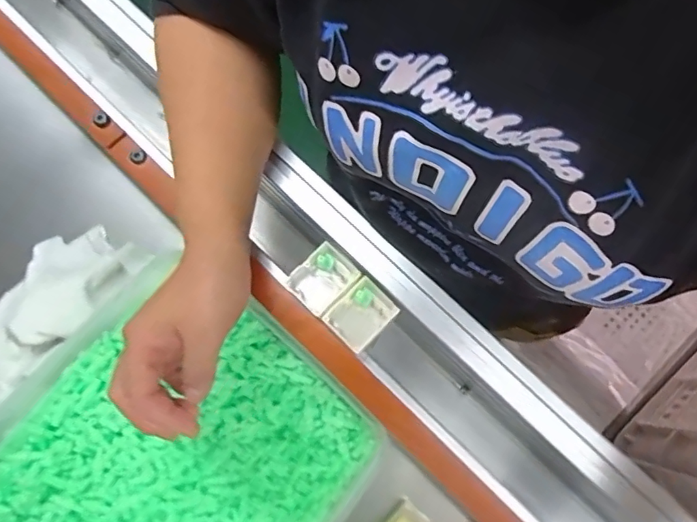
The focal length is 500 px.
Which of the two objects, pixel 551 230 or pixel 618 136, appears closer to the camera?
pixel 618 136

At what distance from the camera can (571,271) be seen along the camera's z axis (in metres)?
0.247

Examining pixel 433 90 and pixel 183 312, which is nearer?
pixel 433 90

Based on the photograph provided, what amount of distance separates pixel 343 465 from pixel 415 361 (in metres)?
0.156

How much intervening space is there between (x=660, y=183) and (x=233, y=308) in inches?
9.53

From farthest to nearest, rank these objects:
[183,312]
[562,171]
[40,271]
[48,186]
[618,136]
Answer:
1. [48,186]
2. [40,271]
3. [183,312]
4. [562,171]
5. [618,136]

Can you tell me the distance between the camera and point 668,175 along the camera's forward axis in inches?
7.34

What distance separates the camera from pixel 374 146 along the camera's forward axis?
271 millimetres

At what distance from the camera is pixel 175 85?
36.5 cm

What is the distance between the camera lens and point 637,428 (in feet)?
1.927

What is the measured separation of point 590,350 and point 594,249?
658mm

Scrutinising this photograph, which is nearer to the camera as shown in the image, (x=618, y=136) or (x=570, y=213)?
(x=618, y=136)

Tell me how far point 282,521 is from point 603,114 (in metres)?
0.369

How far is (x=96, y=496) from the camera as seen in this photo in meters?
0.417

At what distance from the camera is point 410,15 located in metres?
0.219

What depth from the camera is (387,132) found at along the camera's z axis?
26.0cm

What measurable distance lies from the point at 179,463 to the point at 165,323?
0.564 feet

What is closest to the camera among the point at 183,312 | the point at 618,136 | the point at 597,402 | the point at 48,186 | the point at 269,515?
the point at 618,136

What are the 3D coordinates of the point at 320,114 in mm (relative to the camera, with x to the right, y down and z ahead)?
(-14, -83, 287)

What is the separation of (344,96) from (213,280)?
136 mm

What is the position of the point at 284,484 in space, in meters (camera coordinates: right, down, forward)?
(-0.051, 0.185, 0.420)

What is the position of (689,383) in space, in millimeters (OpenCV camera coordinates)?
(432, 156, 589)

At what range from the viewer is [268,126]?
0.384 metres
